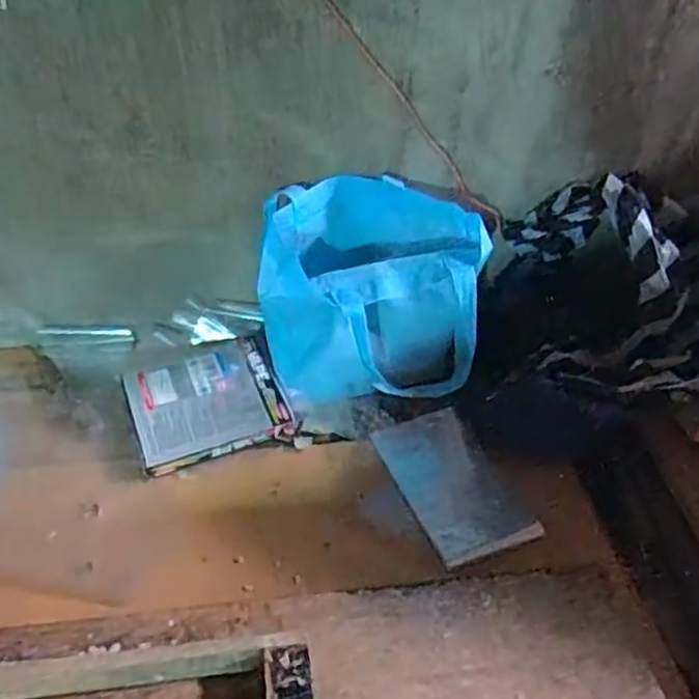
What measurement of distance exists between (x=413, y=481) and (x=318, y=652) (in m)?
0.23

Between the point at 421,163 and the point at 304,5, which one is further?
the point at 421,163

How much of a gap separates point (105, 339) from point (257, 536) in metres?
0.35

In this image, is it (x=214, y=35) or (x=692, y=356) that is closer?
(x=214, y=35)

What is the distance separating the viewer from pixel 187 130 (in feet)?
2.31

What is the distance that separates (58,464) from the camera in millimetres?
744

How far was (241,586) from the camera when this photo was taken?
65.8 cm

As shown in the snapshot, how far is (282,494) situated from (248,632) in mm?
187

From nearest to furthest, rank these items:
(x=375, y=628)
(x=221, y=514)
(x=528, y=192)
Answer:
(x=375, y=628) < (x=221, y=514) < (x=528, y=192)

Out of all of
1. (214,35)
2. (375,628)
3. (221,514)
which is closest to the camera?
(375,628)

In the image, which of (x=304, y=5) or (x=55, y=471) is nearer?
(x=304, y=5)

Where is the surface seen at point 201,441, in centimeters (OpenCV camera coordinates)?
(-15.8, 9.8, 74.9)

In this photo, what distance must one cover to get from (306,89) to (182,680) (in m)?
0.54

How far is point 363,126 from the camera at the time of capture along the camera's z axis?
28.59 inches

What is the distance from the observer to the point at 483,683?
1.822 feet

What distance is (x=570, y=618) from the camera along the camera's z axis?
607 millimetres

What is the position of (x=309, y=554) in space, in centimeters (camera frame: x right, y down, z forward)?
(-3.9, 20.1, 68.6)

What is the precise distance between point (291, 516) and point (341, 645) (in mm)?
173

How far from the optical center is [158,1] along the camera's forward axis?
620 mm

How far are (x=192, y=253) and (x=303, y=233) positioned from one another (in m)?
0.14

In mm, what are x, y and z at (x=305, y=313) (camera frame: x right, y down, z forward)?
(-48, -39, 764)

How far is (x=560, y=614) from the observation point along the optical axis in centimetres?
60.8

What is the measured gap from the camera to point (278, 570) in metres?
0.67
